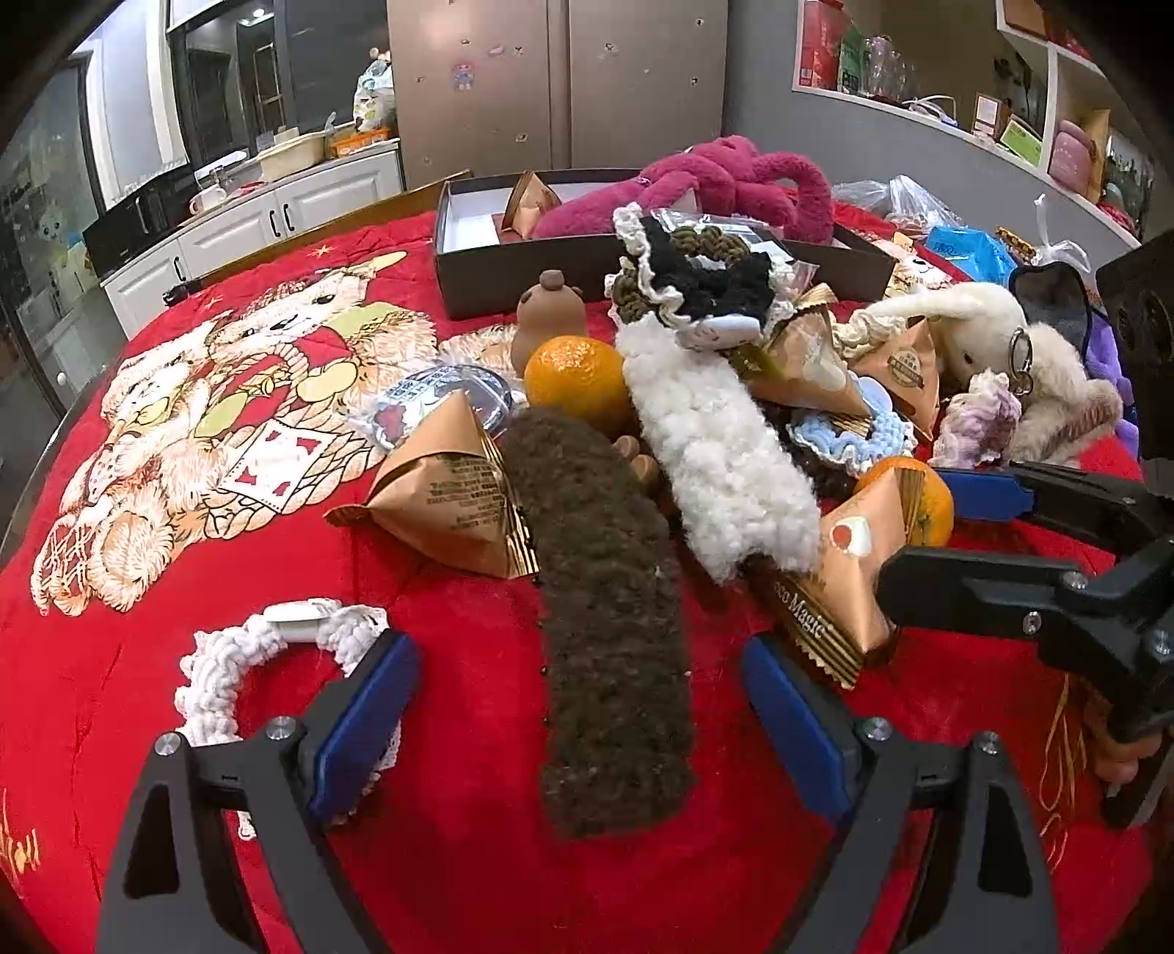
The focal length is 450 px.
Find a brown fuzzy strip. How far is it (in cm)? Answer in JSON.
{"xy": [608, 624], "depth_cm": 8.7}
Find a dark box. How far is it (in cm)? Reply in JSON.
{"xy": [506, 272], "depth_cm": 20.4}
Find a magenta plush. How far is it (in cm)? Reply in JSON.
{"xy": [733, 184], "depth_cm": 24.9}
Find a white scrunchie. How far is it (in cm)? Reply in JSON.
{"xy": [242, 661], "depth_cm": 9.4}
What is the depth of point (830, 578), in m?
0.09
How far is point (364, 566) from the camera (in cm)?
12.9
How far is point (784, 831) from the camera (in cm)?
8.0
